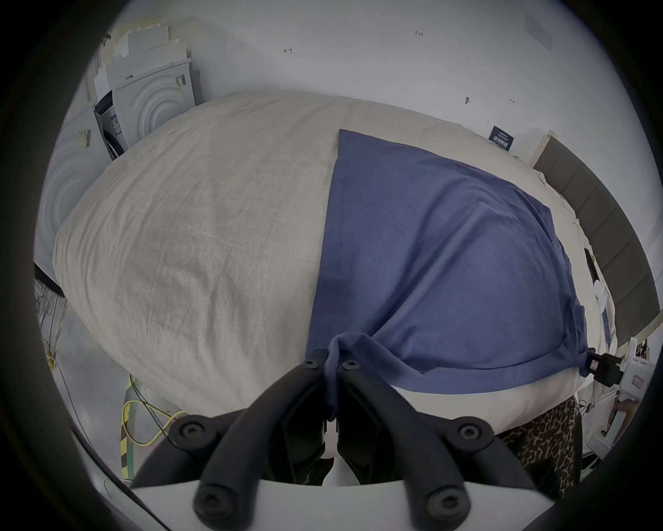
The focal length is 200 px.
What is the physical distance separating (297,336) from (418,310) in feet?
0.37

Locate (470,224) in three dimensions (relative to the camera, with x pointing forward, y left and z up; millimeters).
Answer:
(254, -218, 65)

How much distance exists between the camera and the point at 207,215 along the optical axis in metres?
0.22

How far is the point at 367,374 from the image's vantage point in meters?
0.08

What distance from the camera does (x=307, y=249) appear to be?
0.662ft

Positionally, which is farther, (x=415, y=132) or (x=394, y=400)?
(x=415, y=132)

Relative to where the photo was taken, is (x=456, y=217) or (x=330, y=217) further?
(x=456, y=217)

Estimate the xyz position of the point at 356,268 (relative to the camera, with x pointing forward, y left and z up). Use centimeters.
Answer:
(19.5, -2.5, -0.2)

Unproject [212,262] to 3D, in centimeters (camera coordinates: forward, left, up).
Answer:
(18.2, 12.6, 0.4)

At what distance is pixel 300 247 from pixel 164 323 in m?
0.17

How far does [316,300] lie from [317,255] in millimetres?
49

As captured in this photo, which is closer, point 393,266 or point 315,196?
point 393,266

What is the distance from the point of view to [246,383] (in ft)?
0.43

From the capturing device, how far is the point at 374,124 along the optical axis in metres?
0.44

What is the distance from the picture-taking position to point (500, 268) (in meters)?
0.22

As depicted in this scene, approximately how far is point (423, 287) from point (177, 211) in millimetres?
333

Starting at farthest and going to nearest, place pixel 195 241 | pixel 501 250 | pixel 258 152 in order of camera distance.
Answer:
pixel 258 152 → pixel 501 250 → pixel 195 241

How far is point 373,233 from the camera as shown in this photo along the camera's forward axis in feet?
0.73

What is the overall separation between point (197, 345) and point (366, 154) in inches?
14.99

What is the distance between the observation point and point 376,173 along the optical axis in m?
0.29

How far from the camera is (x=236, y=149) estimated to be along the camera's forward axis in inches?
12.19

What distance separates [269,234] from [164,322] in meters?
0.15

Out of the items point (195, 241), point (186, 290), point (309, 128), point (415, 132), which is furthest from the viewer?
point (415, 132)
